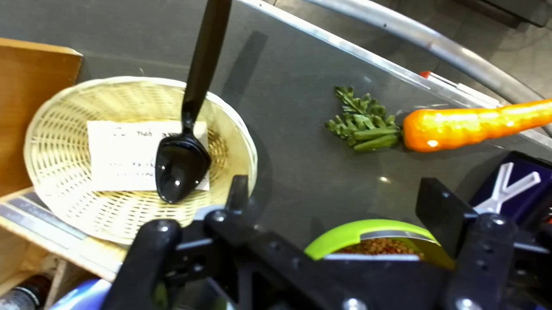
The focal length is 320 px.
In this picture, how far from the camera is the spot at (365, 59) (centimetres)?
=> About 31.1 cm from the camera.
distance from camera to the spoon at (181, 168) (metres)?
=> The depth is 0.317 m.
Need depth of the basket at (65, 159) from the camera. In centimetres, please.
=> Roughly 35.3 cm from the viewpoint.
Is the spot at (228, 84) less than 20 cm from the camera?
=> no
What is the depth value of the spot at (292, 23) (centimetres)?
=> Roughly 31.4 cm.
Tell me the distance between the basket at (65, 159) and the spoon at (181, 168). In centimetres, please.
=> I get 14.5 cm.
